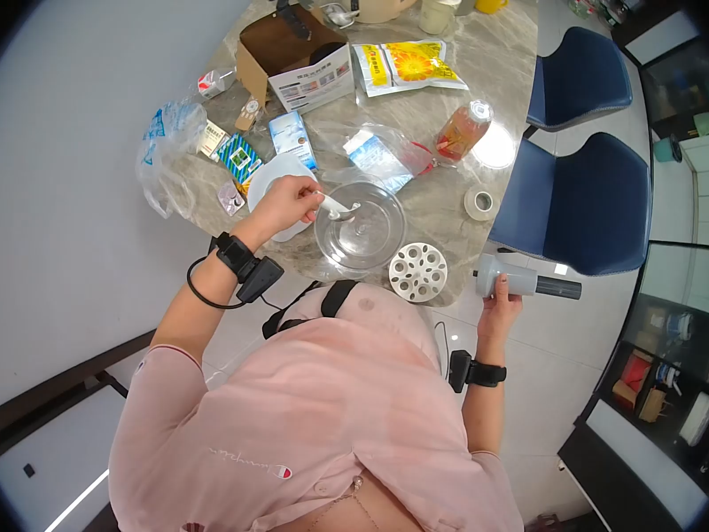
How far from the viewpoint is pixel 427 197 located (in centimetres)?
54.6

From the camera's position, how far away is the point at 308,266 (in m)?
0.571

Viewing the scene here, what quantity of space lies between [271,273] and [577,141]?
1.715 meters

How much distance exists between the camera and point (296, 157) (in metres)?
0.514

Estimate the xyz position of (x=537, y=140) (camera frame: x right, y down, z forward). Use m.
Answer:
(1.069, -0.748, 1.214)

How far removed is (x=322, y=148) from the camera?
0.541 m

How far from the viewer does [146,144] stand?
42.3 centimetres

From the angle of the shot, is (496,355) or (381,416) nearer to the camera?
(381,416)

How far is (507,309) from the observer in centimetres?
36.9

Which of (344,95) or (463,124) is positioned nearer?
(463,124)

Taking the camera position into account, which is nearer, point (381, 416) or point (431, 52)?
point (381, 416)

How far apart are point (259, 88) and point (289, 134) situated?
12.6 centimetres

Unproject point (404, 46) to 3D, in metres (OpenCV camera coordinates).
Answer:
(0.113, -0.510, 0.472)

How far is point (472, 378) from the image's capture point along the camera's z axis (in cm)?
38.5

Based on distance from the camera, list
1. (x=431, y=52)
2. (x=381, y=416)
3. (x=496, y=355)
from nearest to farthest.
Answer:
(x=381, y=416) < (x=496, y=355) < (x=431, y=52)

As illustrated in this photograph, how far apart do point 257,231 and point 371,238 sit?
0.917 feet

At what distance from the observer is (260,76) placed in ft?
1.259

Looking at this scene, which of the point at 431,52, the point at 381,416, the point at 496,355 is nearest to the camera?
the point at 381,416

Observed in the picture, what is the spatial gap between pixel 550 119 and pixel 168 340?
1297mm

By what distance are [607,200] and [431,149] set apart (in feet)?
2.798

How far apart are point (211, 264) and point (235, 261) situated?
0.033 metres

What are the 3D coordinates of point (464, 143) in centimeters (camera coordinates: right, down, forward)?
(19.8, -22.5, 43.3)

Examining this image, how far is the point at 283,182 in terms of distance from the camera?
0.349 m
